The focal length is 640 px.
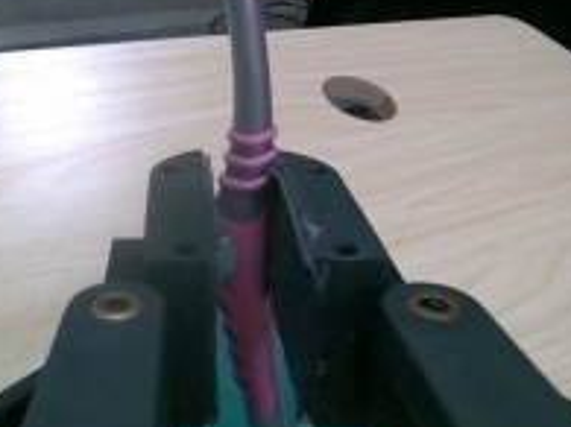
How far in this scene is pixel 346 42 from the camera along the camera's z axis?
47.4 centimetres

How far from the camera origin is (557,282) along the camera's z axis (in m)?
0.341

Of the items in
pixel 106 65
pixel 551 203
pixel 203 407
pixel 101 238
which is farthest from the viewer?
pixel 551 203

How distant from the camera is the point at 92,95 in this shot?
34.1 cm

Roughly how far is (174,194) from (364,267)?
0.030m

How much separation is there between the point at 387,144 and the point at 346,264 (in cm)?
31.7

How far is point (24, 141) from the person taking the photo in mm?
298

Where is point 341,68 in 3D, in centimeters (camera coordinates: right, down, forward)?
(3.6, -10.0, 44.1)

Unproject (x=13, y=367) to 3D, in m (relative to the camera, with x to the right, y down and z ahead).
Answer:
(-0.096, 0.055, 0.216)

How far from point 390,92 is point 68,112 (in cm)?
21.7

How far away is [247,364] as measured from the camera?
108 mm

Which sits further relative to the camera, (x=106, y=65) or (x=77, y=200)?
(x=106, y=65)

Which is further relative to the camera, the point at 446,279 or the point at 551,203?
the point at 551,203

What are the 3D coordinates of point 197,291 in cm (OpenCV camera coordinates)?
(-1.1, 1.0, 7.9)

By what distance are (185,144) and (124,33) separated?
1436 mm

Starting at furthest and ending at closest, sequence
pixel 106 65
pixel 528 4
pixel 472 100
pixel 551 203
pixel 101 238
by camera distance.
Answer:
pixel 528 4 → pixel 472 100 → pixel 551 203 → pixel 106 65 → pixel 101 238

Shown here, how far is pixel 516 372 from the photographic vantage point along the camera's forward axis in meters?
0.066

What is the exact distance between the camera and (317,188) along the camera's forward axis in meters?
0.096

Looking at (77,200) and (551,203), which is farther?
(551,203)

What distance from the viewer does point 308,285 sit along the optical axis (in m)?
0.082

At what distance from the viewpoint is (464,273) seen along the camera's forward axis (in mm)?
326

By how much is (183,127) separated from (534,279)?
0.193 metres
